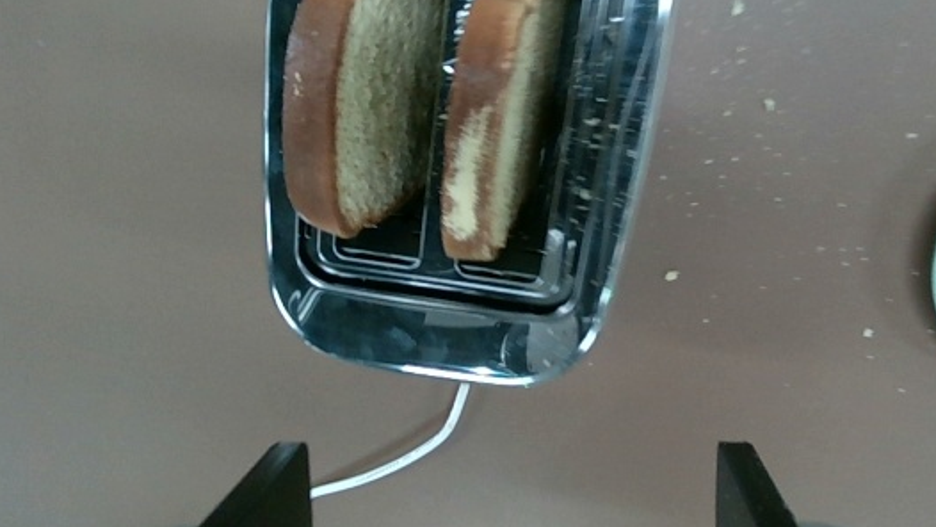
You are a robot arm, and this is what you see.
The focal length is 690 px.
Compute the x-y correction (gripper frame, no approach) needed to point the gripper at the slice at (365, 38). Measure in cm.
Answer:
5.6cm left; 11.0cm up
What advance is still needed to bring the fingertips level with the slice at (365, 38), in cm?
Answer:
8.0cm
